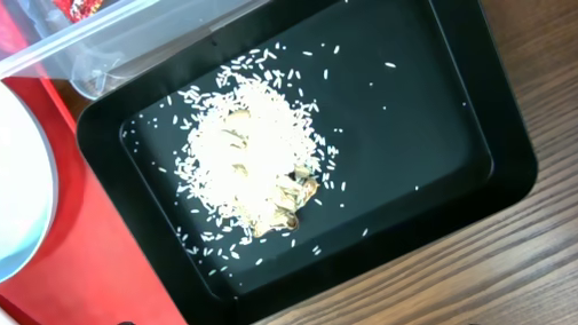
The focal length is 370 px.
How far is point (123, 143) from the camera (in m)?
0.28
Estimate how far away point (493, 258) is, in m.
0.30
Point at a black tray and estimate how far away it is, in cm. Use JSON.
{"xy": [429, 115], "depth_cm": 27.3}
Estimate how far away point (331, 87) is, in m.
0.27
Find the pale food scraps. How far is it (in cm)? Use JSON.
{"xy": [252, 160], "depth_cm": 27.5}
